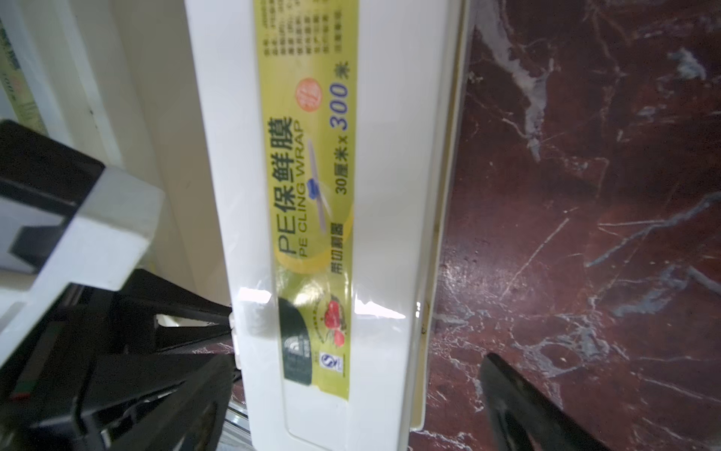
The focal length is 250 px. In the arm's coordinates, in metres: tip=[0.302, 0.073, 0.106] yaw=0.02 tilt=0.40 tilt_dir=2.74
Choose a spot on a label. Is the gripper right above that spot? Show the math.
Label: pixel (306, 32)
Spot straight below the gripper: (357, 362)
Gap right in the picture ≈ -0.013 m
Gap up in the picture ≈ 0.102 m
Picture right, in the arm's axes = (cos(yaw), sin(yaw)) = (cos(0.02), sin(0.02)) = (1.000, 0.020)
Picture up, in the arm's axes = (-sin(yaw), cos(yaw)) = (-0.020, 1.000)
Move = gap right × picture right + gap up × picture up = -0.013 × (1.000, 0.020) + 0.102 × (-0.020, 1.000) = (-0.015, 0.102) m
Goal = tip + move = (0.302, 0.073) + (-0.015, 0.102) = (0.287, 0.175) m
Length of the move = √((-0.015)² + 0.102²) = 0.103 m
Lined up (within 0.02 m)? 0.103 ≥ 0.02, so no
